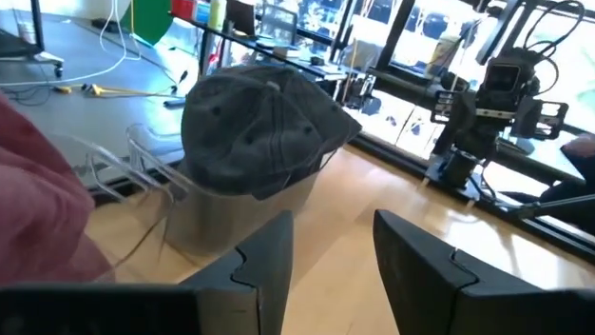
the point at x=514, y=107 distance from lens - 478 mm
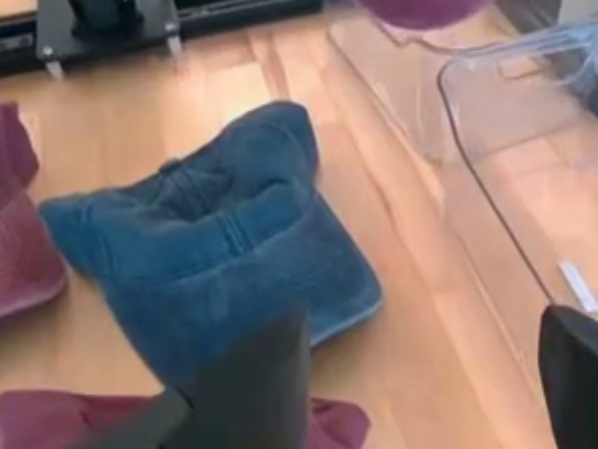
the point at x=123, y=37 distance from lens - 610 mm
